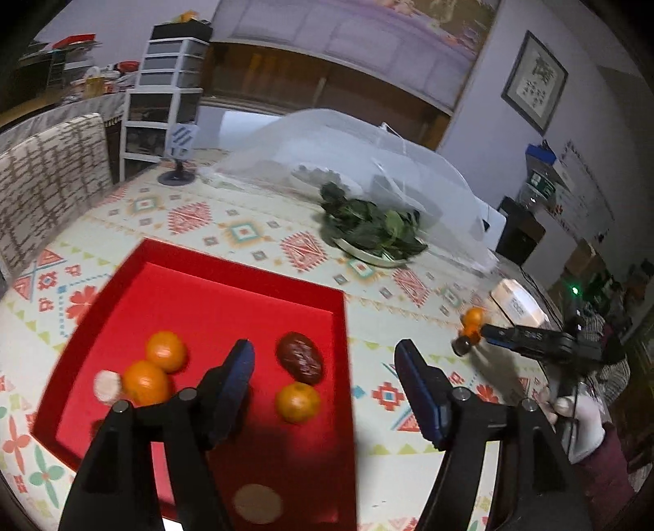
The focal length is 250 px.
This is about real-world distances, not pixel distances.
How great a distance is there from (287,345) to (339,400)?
0.210 feet

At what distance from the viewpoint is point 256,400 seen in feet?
0.590

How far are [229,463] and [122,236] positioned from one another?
30.0 cm

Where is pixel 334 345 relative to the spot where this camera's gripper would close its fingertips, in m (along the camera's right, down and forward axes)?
(0.009, 0.035, 0.117)

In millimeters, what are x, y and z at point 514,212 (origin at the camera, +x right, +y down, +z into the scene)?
(1290, -438, 1308)

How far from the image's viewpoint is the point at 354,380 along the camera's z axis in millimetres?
229

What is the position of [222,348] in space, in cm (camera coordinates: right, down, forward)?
(-9.1, 6.4, 20.4)

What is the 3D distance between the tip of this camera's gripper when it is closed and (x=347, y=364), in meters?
0.083

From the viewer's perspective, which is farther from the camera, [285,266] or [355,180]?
[355,180]

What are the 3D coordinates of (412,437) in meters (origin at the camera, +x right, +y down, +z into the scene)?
(0.084, 0.154, 0.195)

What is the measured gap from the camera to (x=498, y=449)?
195 mm

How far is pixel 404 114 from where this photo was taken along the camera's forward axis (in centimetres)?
125.6

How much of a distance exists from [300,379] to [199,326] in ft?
0.344

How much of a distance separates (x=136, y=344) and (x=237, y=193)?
338mm

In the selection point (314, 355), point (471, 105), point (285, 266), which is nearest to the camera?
point (314, 355)

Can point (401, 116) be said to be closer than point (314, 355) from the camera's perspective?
No

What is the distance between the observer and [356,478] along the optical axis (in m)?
0.125

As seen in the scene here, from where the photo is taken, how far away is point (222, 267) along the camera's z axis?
0.800ft

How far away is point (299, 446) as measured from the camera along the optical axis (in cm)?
16.1

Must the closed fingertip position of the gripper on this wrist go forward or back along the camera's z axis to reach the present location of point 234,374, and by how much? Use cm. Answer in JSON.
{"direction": "back", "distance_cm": 4.4}

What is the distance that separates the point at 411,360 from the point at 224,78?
1.771 meters

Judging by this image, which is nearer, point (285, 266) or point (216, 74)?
point (285, 266)

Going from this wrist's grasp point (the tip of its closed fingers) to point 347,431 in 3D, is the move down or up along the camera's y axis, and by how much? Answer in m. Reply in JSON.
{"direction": "down", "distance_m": 0.079}

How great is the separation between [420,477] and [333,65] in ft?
5.548

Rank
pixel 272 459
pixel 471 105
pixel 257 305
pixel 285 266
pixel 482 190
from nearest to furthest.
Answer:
pixel 272 459
pixel 257 305
pixel 285 266
pixel 471 105
pixel 482 190

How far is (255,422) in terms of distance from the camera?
0.540 feet

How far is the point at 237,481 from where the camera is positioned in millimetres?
124
